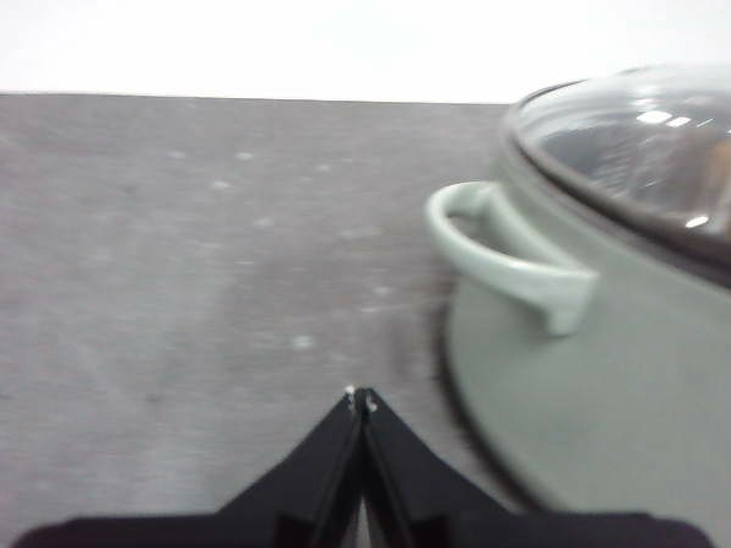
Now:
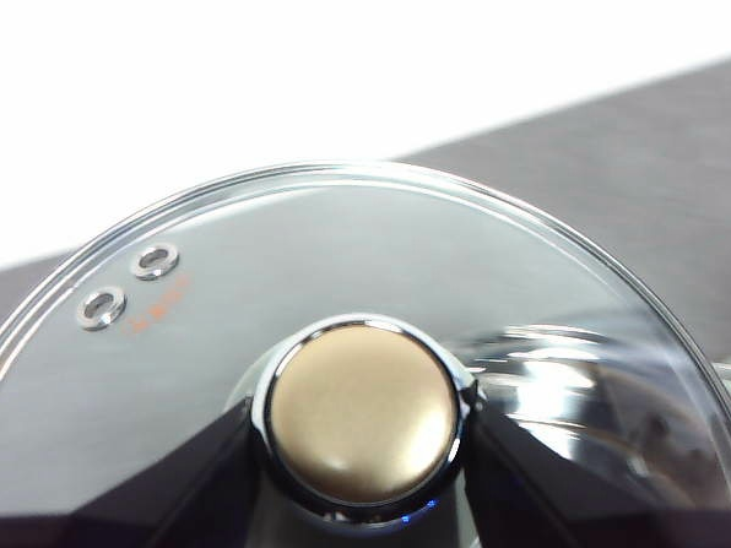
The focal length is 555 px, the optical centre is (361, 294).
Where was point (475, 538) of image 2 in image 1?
moved
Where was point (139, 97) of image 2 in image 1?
out of view
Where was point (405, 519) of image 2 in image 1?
moved
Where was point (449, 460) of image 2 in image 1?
moved
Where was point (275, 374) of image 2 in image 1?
moved
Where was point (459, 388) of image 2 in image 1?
moved
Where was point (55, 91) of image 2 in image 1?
out of view
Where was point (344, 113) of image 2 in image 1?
[461, 20]
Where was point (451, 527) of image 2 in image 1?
moved
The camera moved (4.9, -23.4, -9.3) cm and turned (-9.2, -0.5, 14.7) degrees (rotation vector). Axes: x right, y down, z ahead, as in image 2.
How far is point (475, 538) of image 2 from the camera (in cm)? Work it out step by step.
Match in image 1: it moved, so can't triangulate
Depth by eye ≈ 11.6 cm
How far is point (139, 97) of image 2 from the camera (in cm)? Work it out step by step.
Match in image 1: out of view, so can't triangulate
Depth by eye ≈ 62.8 cm
